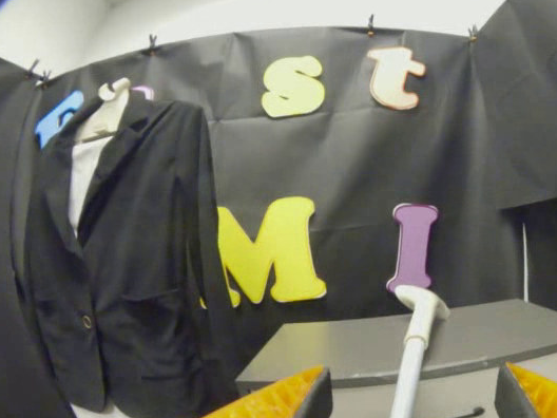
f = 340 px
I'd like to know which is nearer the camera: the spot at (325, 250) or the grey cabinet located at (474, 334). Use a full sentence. Of the spot at (325, 250) and the grey cabinet located at (474, 334), nearest the camera position is the grey cabinet located at (474, 334).
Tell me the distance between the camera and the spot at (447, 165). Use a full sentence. Seen from the camera, the spot at (447, 165) lies at a depth of 100.8 cm.
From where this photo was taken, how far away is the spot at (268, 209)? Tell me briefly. The camera depth at the spot at (268, 209) is 102.4 cm.
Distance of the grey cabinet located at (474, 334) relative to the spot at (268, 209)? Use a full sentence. The grey cabinet located at (474, 334) lies at a distance from the spot at (268, 209) of about 70.4 cm.
